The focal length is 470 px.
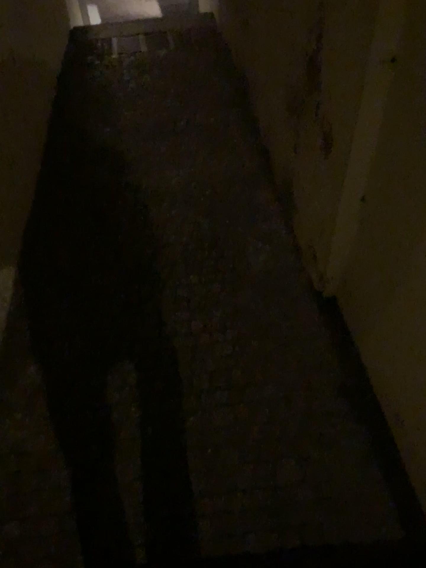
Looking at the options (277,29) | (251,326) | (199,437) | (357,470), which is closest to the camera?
(357,470)

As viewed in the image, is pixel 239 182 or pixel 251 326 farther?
pixel 239 182

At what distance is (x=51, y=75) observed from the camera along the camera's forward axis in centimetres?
314

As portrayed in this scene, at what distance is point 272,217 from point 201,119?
105 cm

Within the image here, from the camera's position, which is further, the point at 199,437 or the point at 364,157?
the point at 199,437

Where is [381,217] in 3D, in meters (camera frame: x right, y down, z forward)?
(0.51, -0.18, 1.43)

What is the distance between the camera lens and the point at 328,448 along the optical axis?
1.51 meters

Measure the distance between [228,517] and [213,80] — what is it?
2.90 m

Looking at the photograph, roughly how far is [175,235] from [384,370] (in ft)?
3.75

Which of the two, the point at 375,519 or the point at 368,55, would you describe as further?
the point at 375,519

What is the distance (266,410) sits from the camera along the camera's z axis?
5.28 ft

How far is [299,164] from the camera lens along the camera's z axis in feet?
6.46

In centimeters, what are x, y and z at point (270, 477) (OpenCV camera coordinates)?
(18, 61, 146)

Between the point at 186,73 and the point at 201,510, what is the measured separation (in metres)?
3.03

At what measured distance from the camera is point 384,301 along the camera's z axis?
149cm

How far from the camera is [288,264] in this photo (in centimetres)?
209

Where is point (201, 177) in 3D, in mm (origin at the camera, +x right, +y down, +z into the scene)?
(-55, -543, 2561)

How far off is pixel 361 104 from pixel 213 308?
97cm

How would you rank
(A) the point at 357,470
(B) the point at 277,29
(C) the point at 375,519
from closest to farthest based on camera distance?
1. (C) the point at 375,519
2. (A) the point at 357,470
3. (B) the point at 277,29

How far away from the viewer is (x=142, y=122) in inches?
119

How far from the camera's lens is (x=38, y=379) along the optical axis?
5.71 feet

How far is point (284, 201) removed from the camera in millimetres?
2344

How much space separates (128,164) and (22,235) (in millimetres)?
764
